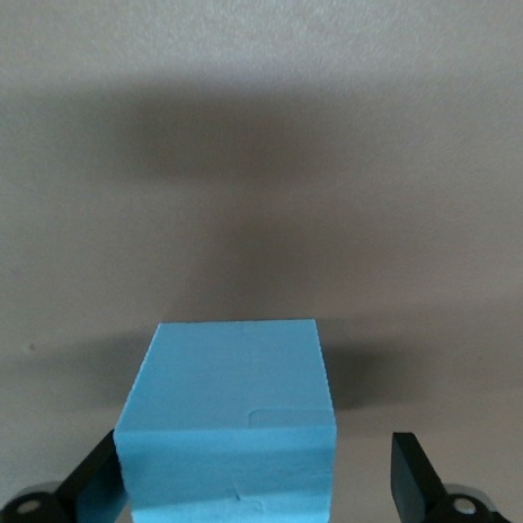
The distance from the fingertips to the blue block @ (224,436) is 50 mm.
